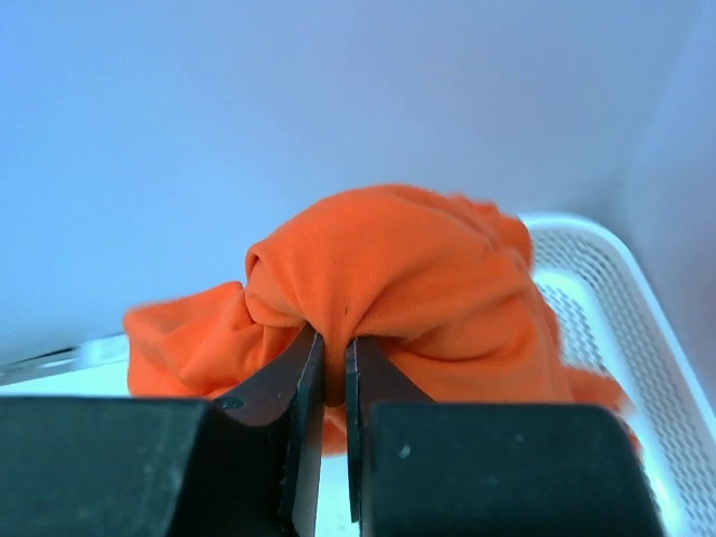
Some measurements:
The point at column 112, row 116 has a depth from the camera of 33 cm.
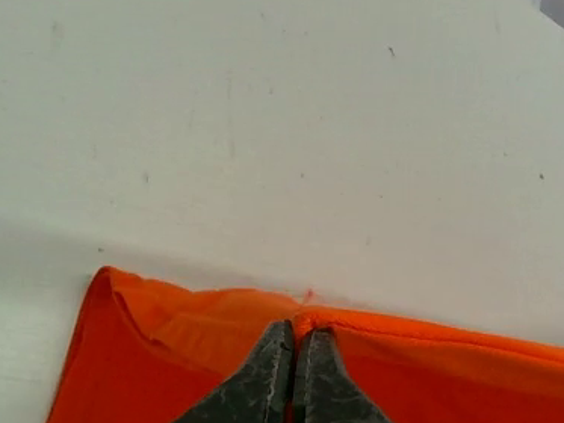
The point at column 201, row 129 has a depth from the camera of 39 cm.
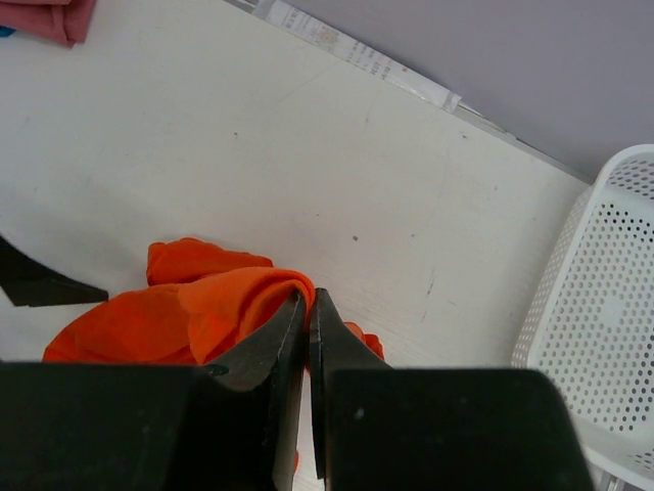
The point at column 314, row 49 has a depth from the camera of 55 cm.
